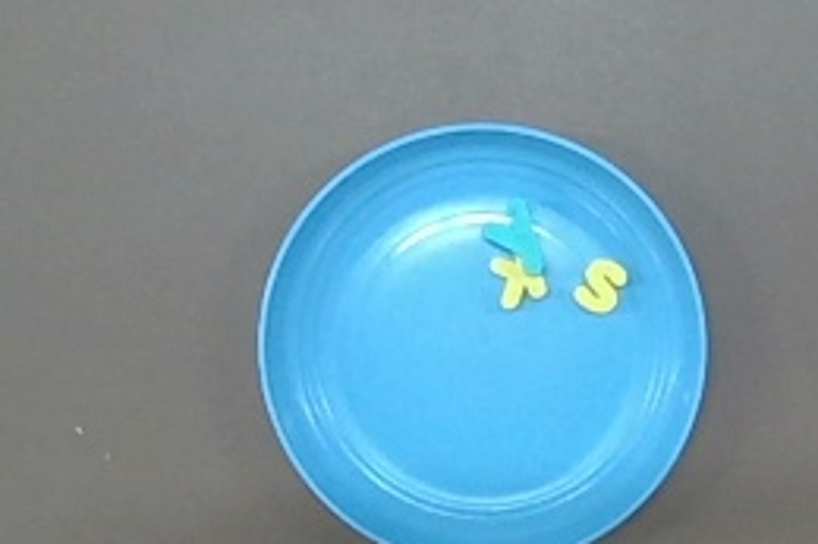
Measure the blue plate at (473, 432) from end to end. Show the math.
Real size ≈ 19.7 cm
Edge pixels: (327, 503), (640, 189)
Size in the image = √((640 − 327)² + (503 − 189)²) = 443 px
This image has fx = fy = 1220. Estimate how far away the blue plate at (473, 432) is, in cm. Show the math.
Distance = focal length × real size / size in the image = 1220 × 19.7 / 443 = 54.3 cm
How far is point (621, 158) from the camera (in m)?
0.549
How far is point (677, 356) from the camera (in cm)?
54.2
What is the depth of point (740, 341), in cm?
55.8
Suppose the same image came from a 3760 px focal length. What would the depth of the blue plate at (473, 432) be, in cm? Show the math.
Distance = focal length × real size / size in the image = 3760 × 19.7 / 443 = 167.2 cm
